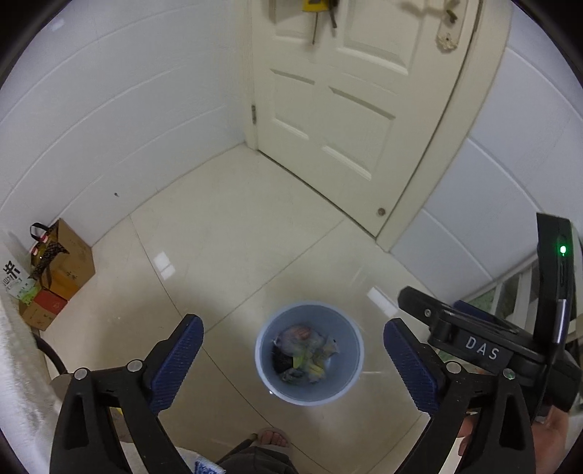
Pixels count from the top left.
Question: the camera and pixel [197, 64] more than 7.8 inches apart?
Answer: Yes.

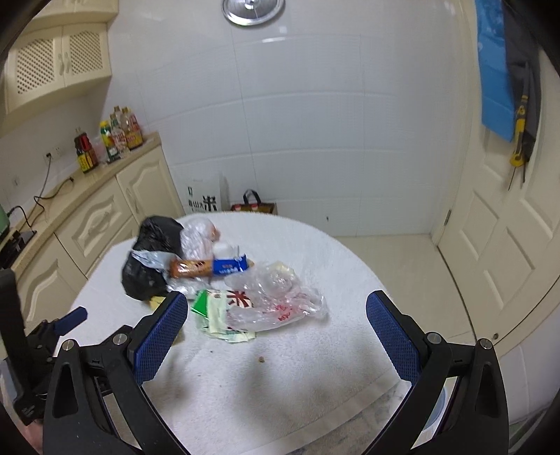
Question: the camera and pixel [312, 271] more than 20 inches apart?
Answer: No.

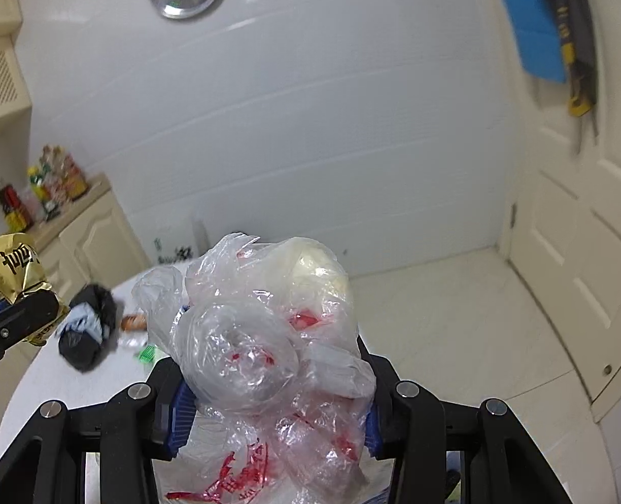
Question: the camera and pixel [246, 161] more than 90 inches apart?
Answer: No.

